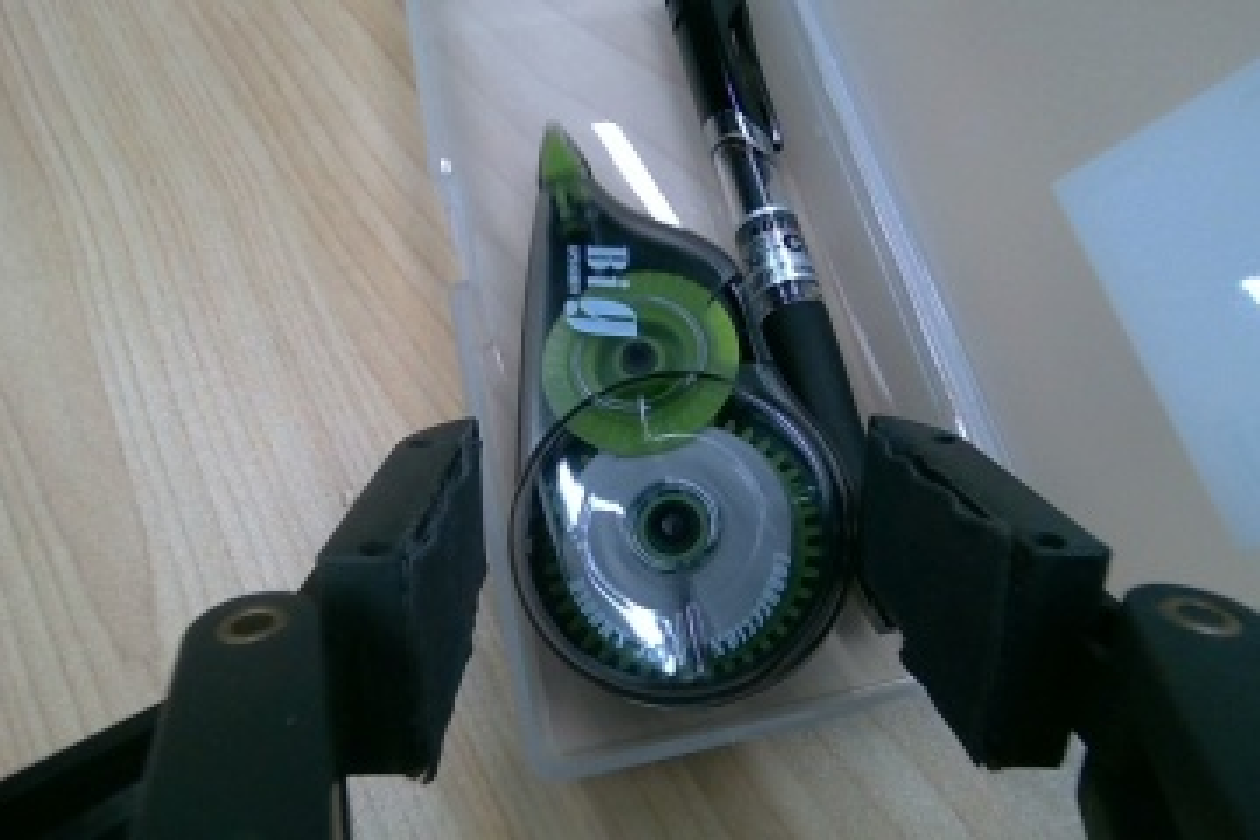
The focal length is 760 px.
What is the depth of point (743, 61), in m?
0.15
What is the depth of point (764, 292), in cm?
13.1
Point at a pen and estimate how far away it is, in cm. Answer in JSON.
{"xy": [782, 302], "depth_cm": 12.6}
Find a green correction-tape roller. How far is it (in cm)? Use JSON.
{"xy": [677, 516], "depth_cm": 8.6}
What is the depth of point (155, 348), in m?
0.14
